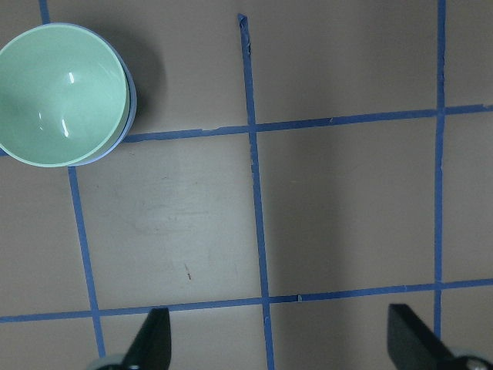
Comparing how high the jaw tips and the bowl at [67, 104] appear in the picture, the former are lower.
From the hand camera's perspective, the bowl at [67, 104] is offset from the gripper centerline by 126 millimetres up.
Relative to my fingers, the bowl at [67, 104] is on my left.
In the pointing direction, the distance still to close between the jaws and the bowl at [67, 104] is 298 millimetres.
